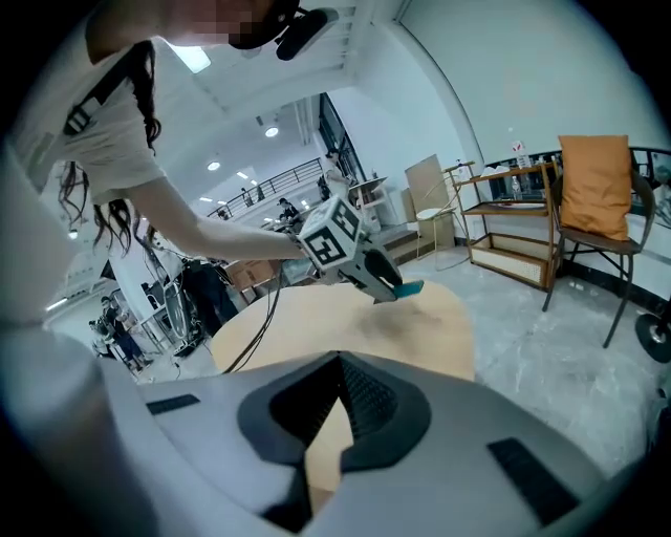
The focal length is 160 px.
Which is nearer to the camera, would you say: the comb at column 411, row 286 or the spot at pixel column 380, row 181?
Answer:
The comb at column 411, row 286, I think.
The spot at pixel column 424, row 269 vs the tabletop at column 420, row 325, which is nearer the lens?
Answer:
The tabletop at column 420, row 325.
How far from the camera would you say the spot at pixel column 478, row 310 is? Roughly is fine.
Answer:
Roughly 28 inches from the viewpoint.
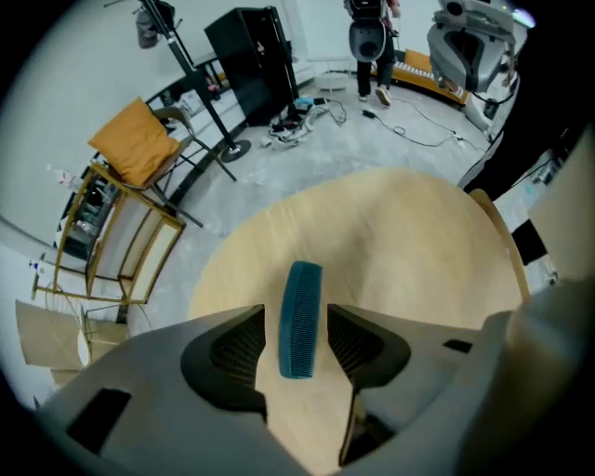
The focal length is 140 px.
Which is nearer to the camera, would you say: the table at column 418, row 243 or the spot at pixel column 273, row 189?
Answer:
The table at column 418, row 243, I think.
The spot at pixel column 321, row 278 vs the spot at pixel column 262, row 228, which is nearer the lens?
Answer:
The spot at pixel column 321, row 278.
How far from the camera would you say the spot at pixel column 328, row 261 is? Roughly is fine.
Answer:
Roughly 6 inches from the viewpoint.
